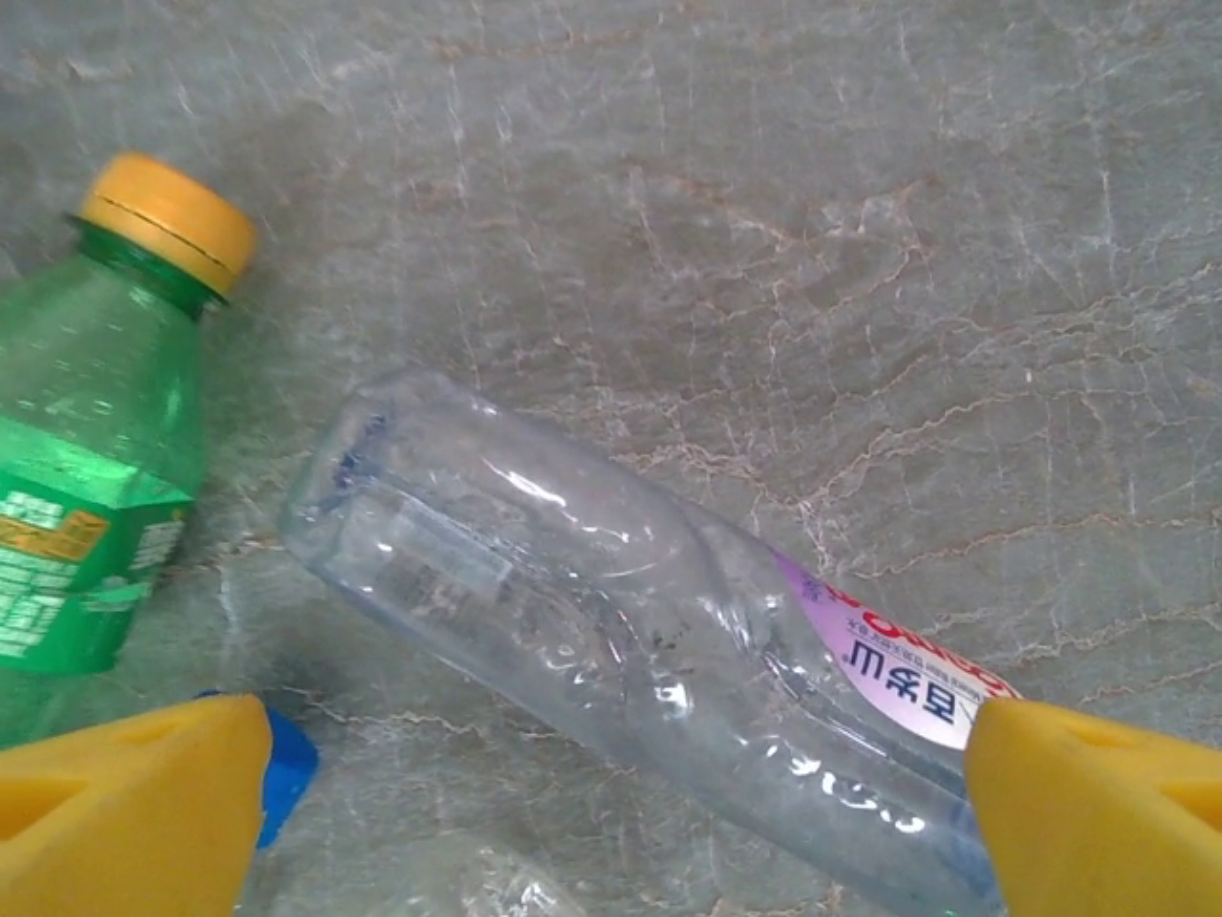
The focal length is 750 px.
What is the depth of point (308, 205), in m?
0.191
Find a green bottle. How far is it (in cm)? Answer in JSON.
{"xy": [100, 342], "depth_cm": 13.8}
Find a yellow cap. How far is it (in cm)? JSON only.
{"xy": [142, 199], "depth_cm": 14.4}
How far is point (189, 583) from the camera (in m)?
0.177
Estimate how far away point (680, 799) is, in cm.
18.4
